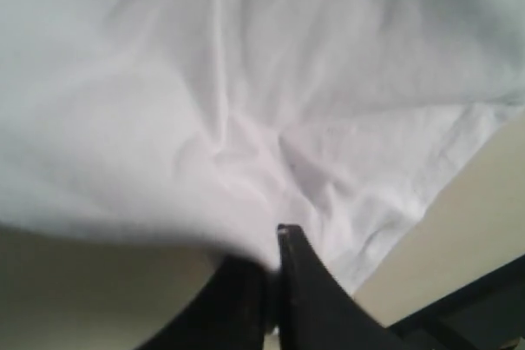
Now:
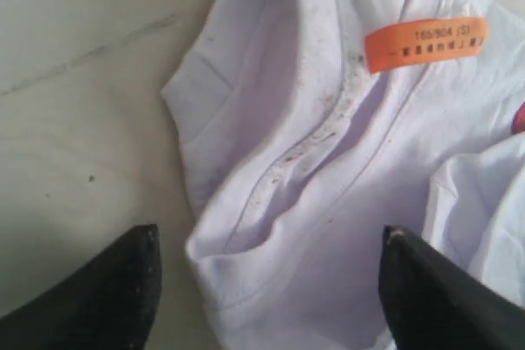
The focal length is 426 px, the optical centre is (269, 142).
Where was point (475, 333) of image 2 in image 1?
on the gripper
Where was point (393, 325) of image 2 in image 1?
on the gripper
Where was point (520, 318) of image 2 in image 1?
on the gripper
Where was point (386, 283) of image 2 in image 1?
on the gripper
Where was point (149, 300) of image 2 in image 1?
on the gripper
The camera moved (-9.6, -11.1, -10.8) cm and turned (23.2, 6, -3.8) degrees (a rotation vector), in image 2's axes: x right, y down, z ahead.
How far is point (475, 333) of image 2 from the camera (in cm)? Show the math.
In image 1: it moves with the camera, so can't triangulate
Estimated depth ≈ 7.1 cm
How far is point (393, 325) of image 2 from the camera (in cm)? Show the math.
In image 1: it moves with the camera, so can't triangulate
Estimated depth ≈ 10.9 cm
